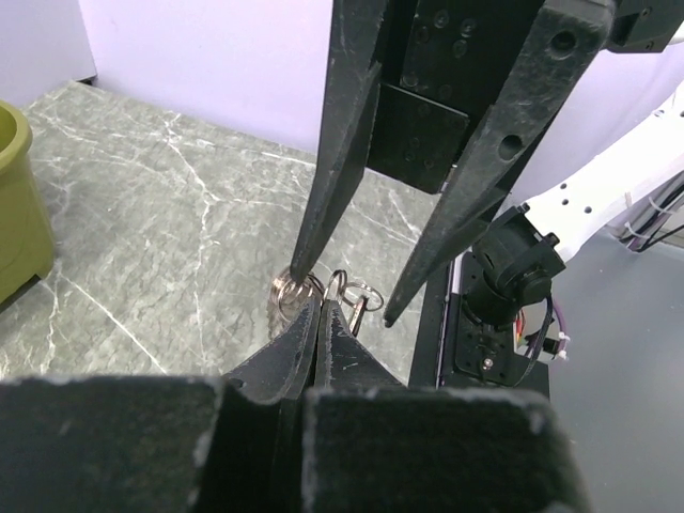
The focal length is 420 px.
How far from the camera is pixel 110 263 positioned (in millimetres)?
496

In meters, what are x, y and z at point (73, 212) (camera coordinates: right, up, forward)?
(-0.349, 0.061, 0.541)

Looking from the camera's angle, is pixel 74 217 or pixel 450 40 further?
pixel 74 217

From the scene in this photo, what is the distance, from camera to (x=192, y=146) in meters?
0.68

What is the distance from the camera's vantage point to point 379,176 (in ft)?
2.33

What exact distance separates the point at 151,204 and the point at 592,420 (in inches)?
23.91

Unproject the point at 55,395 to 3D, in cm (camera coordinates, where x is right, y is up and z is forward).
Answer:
(-2.3, -1.1, 3.4)

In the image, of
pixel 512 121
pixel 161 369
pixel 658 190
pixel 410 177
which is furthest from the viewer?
pixel 658 190

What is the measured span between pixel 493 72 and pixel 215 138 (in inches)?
24.88

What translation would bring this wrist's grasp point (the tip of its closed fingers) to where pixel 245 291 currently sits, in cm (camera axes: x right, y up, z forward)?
(-10.8, -2.1, 35.3)

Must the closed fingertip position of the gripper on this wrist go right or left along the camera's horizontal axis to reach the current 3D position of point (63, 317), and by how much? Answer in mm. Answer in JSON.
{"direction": "left", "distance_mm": 287}

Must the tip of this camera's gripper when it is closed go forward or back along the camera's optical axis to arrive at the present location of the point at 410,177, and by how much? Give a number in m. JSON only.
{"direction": "forward", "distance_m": 0.056}

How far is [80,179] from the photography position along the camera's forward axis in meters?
0.59

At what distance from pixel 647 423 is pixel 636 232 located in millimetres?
344

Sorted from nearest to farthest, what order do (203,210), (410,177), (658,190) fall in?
1. (410,177)
2. (203,210)
3. (658,190)

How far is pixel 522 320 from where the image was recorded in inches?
21.04

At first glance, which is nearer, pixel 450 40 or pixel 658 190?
pixel 450 40

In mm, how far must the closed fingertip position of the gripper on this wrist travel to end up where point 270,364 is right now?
63

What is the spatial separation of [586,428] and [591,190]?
0.26m

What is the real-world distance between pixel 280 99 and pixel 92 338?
48.9cm

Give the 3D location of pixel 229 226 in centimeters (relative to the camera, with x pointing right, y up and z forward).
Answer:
(-15.2, 4.5, 57.1)

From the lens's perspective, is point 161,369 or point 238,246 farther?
point 238,246

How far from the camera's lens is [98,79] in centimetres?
80.0

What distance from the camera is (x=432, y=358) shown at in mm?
483

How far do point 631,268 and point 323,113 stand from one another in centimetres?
68.3

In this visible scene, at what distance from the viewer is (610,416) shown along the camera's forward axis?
46.3 centimetres

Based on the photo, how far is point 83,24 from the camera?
0.73m
